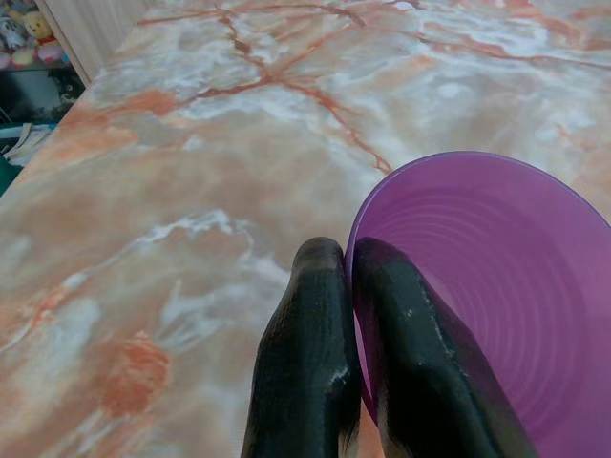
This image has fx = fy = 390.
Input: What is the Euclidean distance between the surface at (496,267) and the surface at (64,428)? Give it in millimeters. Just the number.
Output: 199
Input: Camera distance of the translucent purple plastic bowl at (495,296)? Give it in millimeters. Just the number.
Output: 138
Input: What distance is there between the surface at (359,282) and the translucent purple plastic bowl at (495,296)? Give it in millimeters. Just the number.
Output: 80
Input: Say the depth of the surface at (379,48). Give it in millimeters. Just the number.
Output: 393
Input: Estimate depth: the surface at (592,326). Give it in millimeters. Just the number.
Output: 111
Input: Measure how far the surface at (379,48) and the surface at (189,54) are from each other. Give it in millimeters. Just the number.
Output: 210
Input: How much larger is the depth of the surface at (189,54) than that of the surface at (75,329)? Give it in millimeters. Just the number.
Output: 221
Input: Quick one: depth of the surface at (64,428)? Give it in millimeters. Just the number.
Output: 176
